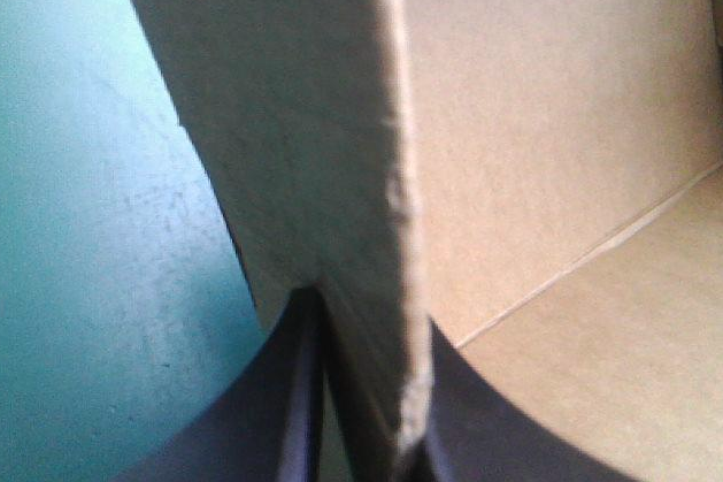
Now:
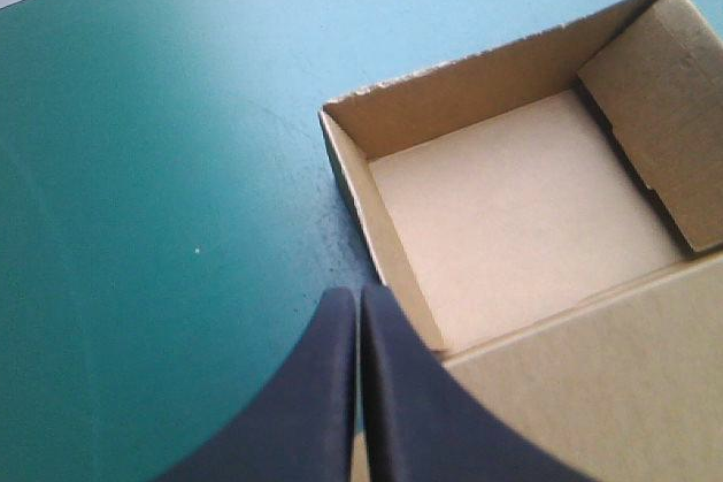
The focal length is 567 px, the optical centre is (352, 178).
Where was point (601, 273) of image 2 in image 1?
hidden
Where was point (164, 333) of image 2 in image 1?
out of view
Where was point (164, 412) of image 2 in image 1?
out of view
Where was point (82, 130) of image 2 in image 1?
out of view
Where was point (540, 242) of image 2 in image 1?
hidden
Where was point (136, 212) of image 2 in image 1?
out of view
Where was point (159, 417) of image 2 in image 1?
out of view
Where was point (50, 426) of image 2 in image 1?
out of view
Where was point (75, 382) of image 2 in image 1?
out of view
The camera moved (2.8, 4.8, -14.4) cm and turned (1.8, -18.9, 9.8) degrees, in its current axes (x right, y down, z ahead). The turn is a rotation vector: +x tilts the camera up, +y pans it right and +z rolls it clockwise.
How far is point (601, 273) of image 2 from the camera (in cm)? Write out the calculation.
Match in image 1: hidden, so can't triangulate
Estimated depth ≈ 40.6 cm
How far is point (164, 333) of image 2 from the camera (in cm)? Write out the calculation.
Match in image 1: out of view, so can't triangulate
Estimated depth ≈ 42.3 cm
